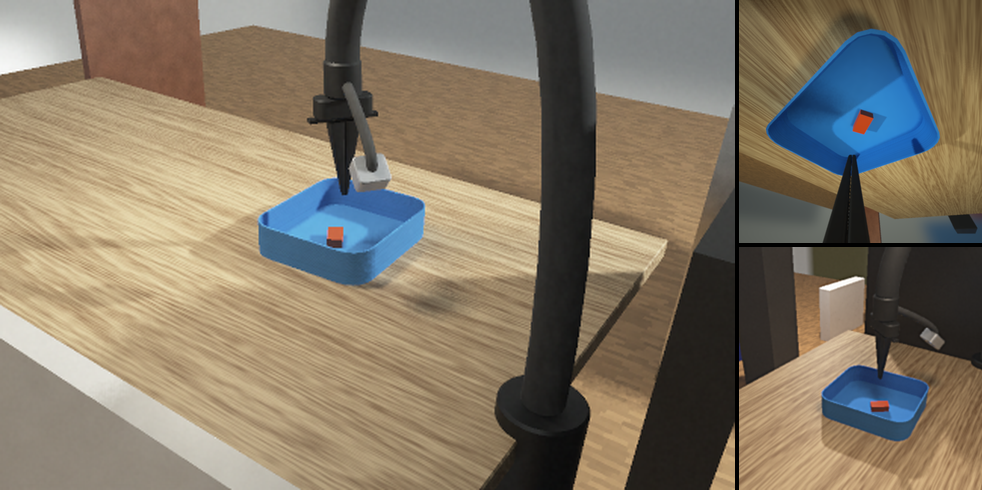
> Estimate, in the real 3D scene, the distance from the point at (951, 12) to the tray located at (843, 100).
14.7 cm
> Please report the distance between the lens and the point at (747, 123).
19.6 cm
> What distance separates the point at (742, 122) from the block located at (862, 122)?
23.1 cm
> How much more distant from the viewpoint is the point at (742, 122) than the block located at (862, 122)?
3.0 cm
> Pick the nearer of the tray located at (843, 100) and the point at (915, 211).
The tray located at (843, 100)
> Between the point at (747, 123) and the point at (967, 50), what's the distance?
35.9 cm
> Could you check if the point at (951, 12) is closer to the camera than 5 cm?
No
